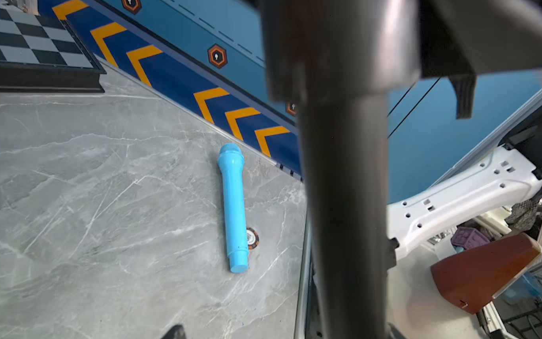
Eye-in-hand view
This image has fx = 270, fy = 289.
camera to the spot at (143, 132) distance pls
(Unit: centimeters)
49.2 cm
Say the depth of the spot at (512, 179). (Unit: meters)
0.314 m
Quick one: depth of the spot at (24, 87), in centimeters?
43.0 cm
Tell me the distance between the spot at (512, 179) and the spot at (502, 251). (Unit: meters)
0.317 m
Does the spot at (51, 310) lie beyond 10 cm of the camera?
yes
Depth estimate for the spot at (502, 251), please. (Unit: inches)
20.6 in
